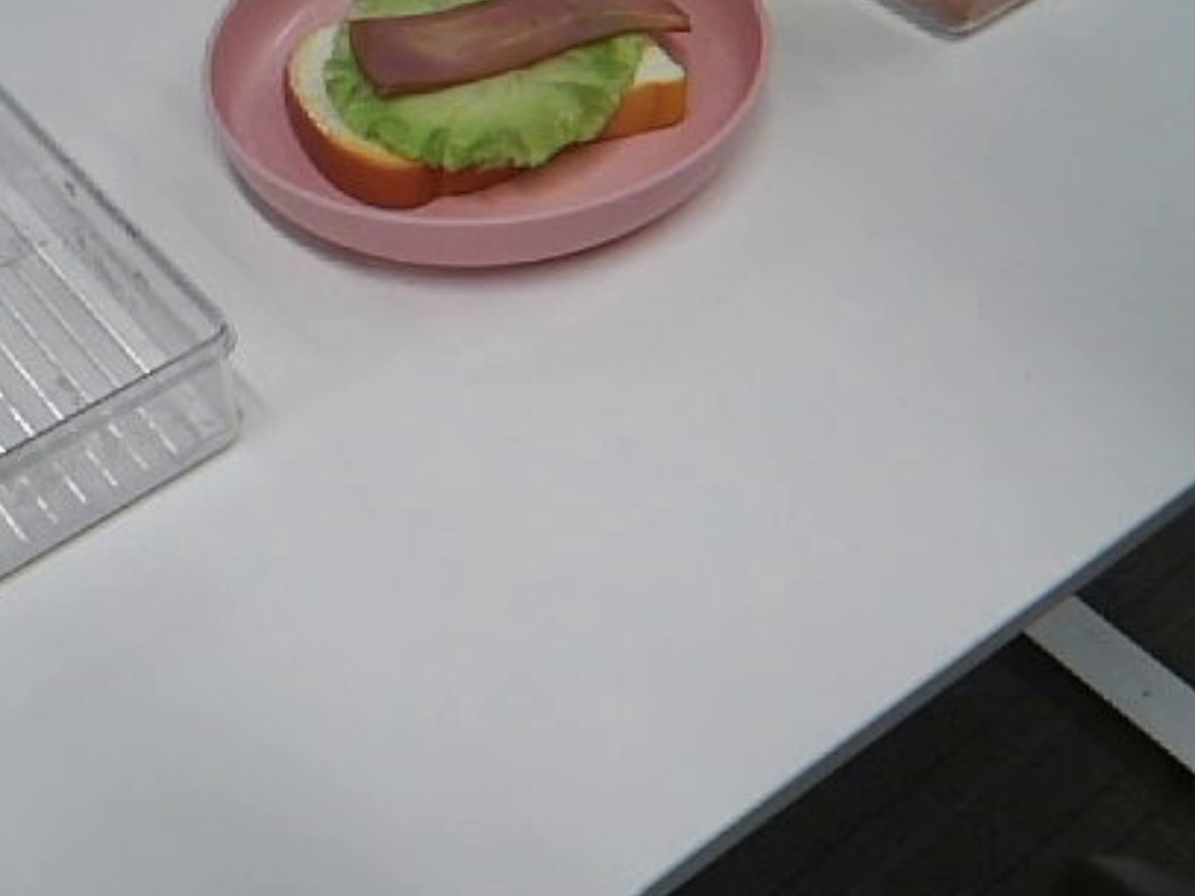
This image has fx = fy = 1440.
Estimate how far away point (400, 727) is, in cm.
41.1
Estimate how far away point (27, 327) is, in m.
0.516
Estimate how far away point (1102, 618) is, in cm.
119.2
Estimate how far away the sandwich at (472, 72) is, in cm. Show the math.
Actual span ≈ 14.9 cm
Edge pixels: (295, 131), (674, 5)
Span in pixels = √((674 − 295)² + (131 − 5)²) = 399 px
Depth = focal length × actual span ÷ span in pixels = 1440 × 14.9 ÷ 399 = 53.8 cm
